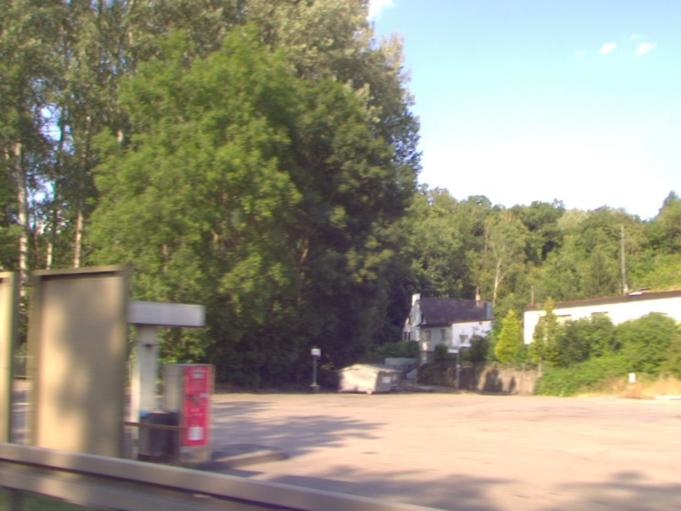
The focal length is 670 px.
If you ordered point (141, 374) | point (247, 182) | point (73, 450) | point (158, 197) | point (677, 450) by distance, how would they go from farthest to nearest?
1. point (247, 182)
2. point (158, 197)
3. point (677, 450)
4. point (141, 374)
5. point (73, 450)

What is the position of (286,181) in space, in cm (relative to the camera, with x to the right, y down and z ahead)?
(-216, -282, 2789)

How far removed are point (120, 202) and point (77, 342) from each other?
1965 cm

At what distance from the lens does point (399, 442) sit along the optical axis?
14.1 meters

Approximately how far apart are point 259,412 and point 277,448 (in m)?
8.56

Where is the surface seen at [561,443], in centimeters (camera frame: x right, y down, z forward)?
(488, 396, 1433)

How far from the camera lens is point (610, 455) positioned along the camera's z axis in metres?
12.7

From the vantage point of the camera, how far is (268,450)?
1144 centimetres

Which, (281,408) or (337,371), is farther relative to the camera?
(337,371)

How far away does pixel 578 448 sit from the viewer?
13645 millimetres

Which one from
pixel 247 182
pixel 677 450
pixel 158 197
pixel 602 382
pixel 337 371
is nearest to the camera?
pixel 677 450

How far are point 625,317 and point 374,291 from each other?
95.2 ft

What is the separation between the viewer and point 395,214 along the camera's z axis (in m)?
36.4

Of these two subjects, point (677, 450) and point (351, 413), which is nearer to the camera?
point (677, 450)

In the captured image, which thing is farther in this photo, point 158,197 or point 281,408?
point 158,197

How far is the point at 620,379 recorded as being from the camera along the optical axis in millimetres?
42369

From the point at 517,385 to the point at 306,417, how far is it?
34533 mm

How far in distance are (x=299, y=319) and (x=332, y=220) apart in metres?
5.29

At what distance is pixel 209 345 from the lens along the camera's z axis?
28514 millimetres

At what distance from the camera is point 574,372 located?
44036 millimetres

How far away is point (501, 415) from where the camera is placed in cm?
2038

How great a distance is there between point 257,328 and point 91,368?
85.8 ft

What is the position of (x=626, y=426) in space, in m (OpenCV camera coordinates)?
(7.96, 4.53, 17.95)
